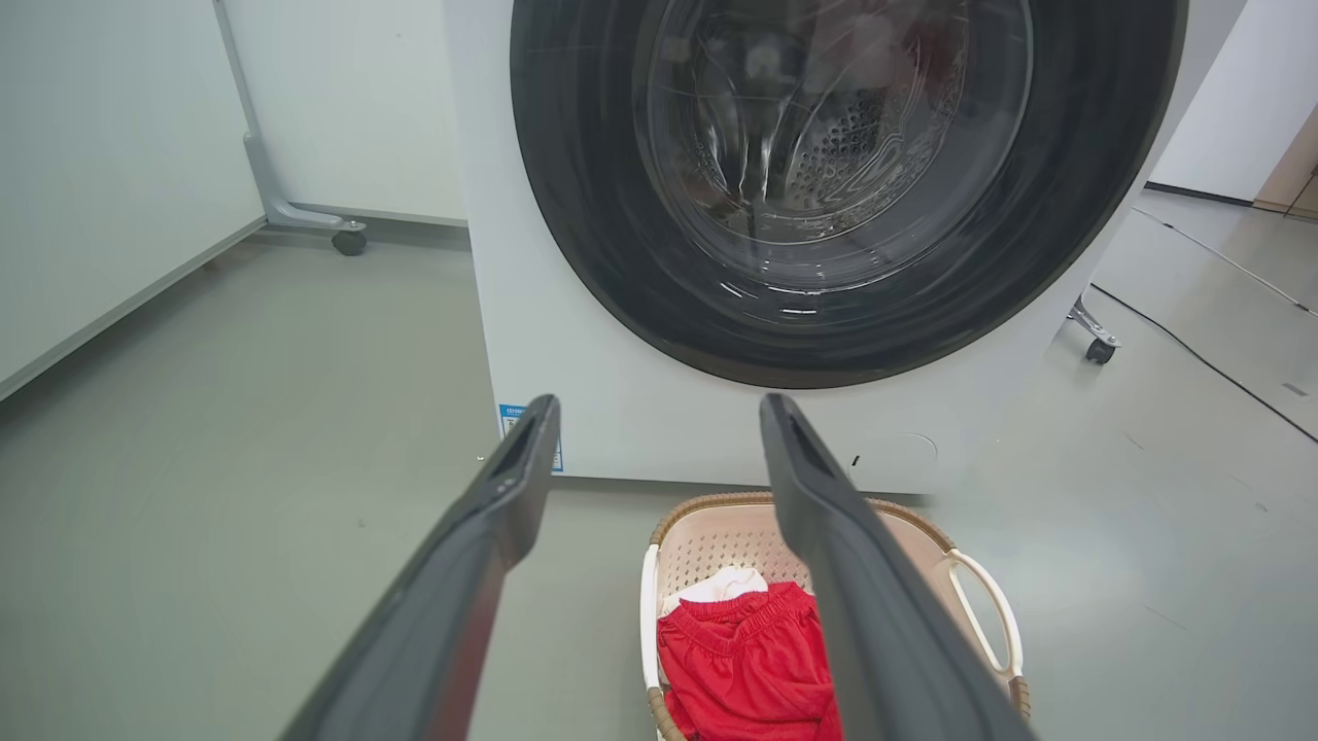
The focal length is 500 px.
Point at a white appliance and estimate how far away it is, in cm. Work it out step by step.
Pixel: (798, 188)
Edge pixels: (473, 245), (1104, 245)
Span in the image = 1104 - 473 = 631 px
Real span ~ 57.6 cm
Depth = focal length * real span / span in the image = 500 * 57.6 / 631 = 45.6 cm
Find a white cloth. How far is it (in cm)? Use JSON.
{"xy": [734, 579], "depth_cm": 52.9}
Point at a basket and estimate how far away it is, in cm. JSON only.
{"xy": [716, 533], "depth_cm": 51.1}
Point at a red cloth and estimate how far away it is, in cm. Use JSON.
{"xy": [743, 657], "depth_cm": 46.1}
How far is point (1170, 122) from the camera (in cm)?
36.5
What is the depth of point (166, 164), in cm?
82.8
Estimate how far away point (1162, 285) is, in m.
1.518
